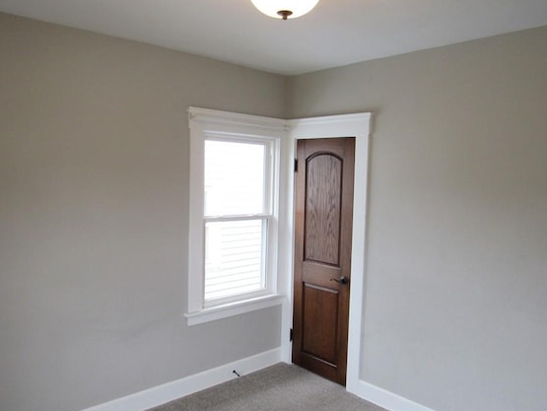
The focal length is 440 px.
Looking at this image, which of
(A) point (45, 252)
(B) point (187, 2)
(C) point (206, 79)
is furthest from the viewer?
(C) point (206, 79)

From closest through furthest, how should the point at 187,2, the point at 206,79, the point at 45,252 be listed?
1. the point at 187,2
2. the point at 45,252
3. the point at 206,79

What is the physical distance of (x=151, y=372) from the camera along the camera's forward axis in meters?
3.05

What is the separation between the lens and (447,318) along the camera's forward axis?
2832mm

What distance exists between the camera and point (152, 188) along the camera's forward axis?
117 inches

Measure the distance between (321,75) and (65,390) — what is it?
290cm

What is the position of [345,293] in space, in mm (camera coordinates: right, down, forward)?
(562, 686, 3401)

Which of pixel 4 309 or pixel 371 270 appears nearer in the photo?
pixel 4 309

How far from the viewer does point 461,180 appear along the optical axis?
9.04ft

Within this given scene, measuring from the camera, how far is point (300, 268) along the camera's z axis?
3730mm

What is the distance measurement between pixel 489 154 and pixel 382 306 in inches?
50.1

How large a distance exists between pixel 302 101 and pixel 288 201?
33.9 inches

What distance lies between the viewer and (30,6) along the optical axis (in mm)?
2241

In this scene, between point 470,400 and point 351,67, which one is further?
point 351,67

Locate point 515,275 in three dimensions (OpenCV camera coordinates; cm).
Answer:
(140, 41, 253)

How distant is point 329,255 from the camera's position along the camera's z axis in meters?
3.49

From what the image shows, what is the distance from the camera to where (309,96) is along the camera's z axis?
143 inches

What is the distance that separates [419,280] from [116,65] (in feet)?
8.01

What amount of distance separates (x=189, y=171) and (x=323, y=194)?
3.55 ft

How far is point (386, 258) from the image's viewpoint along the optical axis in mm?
3146

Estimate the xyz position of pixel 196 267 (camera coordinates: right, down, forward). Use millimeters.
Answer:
(-575, 465, 3240)

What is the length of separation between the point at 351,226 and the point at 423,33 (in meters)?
1.42

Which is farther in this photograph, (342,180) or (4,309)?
(342,180)
